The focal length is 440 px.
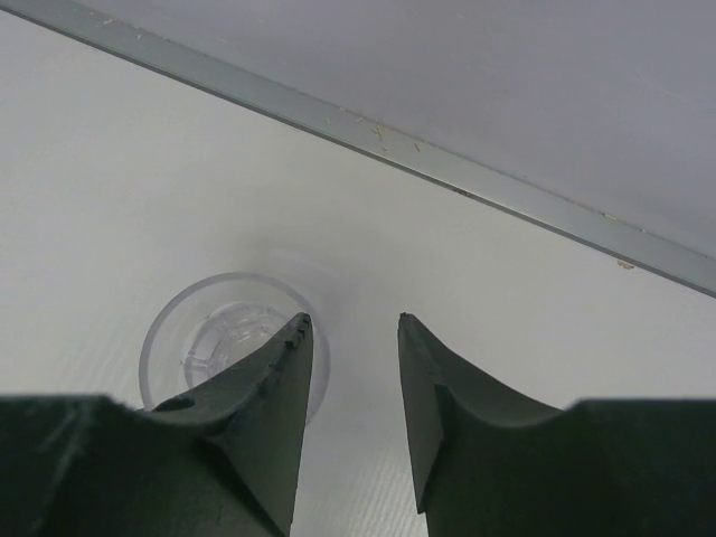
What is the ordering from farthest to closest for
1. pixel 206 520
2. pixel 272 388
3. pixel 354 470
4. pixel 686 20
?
pixel 354 470 > pixel 686 20 > pixel 272 388 > pixel 206 520

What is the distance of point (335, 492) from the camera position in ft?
0.67

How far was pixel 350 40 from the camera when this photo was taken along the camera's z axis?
0.22 m

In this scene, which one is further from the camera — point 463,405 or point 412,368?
point 412,368

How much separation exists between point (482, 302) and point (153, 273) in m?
0.17

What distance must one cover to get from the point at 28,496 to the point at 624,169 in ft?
0.90

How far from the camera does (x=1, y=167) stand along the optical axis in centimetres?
22.8

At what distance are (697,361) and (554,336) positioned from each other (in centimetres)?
8.4

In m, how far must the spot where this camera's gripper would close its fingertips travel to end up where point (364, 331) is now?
0.08

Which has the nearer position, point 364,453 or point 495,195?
point 364,453

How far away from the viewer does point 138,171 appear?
0.23 meters

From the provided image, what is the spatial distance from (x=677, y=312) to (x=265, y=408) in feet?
0.86

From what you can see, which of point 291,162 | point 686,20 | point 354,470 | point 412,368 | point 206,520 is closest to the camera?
point 206,520

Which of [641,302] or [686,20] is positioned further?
[641,302]

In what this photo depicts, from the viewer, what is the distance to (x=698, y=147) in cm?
20.3

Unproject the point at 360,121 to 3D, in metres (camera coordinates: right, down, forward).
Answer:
(0.001, -0.094, 0.271)

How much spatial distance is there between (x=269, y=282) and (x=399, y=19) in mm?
141

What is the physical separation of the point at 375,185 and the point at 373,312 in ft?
0.24

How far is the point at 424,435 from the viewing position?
91 millimetres

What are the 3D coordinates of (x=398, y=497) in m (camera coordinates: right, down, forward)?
(0.019, 0.107, 0.206)

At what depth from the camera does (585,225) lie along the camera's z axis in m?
0.27

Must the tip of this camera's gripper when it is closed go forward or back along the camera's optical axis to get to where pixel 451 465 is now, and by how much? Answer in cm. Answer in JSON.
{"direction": "back", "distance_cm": 8.3}

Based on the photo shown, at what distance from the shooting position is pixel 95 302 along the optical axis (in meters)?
0.21

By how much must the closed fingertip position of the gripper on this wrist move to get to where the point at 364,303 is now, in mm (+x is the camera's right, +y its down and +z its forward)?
(4, -1, 79)

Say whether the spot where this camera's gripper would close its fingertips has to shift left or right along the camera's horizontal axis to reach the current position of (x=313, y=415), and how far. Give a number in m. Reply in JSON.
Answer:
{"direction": "left", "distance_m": 0.021}

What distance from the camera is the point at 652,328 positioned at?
0.24m

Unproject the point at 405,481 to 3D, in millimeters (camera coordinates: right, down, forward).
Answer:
(22, 101, 208)
